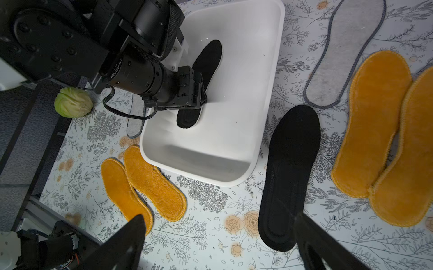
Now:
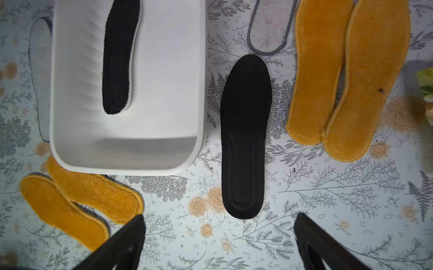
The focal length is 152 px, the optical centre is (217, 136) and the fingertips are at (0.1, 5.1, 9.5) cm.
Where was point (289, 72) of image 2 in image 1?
[340, 126]
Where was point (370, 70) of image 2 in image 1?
[427, 141]
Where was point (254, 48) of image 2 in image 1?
[309, 100]
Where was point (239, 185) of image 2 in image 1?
[276, 216]
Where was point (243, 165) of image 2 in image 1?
[283, 198]
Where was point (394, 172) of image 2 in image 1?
out of view
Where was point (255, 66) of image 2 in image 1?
[307, 115]
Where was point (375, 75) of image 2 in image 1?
out of view
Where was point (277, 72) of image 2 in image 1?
[328, 123]
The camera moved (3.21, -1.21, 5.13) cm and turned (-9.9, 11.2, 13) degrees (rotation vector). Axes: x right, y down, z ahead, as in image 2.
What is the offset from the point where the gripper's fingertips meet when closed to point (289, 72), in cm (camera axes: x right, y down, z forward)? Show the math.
In image 1: (340, 126)
Lens distortion: small
Without the rotation = (340, 126) rotated by (9.9, -11.2, -13) degrees = (293, 80)
Disparity in y = 80 - 72 = 8 px, too small to triangulate
Depth: about 23.2 cm
Right of the camera: about 11.0 cm
Down from the camera: about -9.1 cm
From the fingertips = (right, down, depth) - fingertips = (11.0, -9.1, 23.2) - (0.1, 5.1, 9.5) = (10.9, -14.2, 13.7) cm
If I closed now, would that point be between the fingertips? no
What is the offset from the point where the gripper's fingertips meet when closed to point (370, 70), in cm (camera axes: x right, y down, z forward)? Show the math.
In image 1: (427, 141)
Lens distortion: small, but non-square pixels can throw off triangulation
Depth: about 19.6 cm
Right of the camera: about 19.7 cm
Down from the camera: about -7.9 cm
From the fingertips = (right, down, depth) - fingertips = (19.7, -7.9, 19.6) - (0.1, 5.1, 9.5) = (19.6, -13.0, 10.1) cm
If I closed now, would that point be between the fingertips? no
